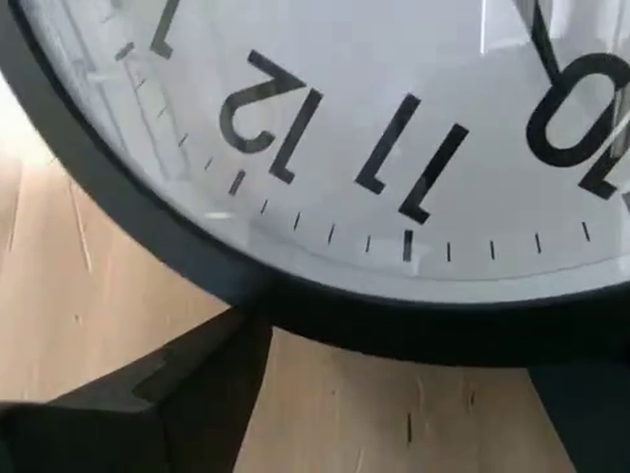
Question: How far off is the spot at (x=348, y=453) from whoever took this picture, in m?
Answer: I'd say 0.102 m.

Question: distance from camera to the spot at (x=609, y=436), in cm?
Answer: Close to 6.9 cm.

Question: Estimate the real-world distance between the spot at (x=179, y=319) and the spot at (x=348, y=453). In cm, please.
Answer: They're about 5.6 cm apart.

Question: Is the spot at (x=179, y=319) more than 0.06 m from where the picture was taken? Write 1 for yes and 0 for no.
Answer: 1

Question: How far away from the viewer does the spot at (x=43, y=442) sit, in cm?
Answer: Approximately 4.1 cm.

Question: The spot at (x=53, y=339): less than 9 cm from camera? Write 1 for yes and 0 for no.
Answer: 0

